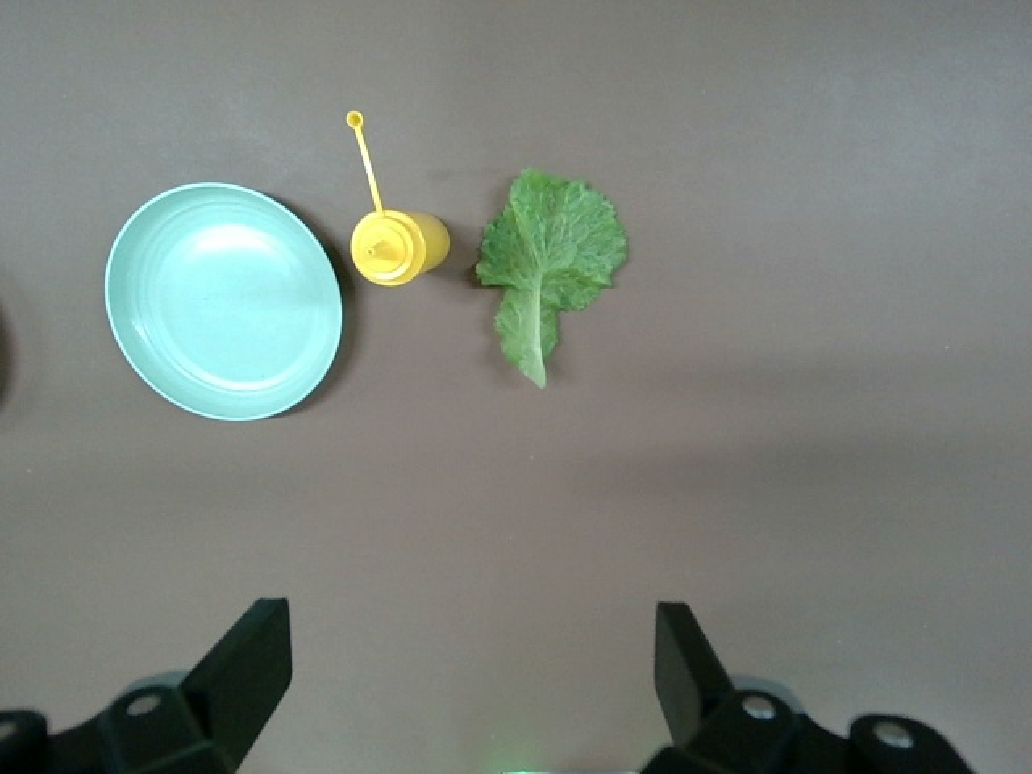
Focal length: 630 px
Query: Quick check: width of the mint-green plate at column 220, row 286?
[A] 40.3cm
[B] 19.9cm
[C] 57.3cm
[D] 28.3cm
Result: B
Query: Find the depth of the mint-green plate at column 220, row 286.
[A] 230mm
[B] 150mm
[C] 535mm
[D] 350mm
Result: C
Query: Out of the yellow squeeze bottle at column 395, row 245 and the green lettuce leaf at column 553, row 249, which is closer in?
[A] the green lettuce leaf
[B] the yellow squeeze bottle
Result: B
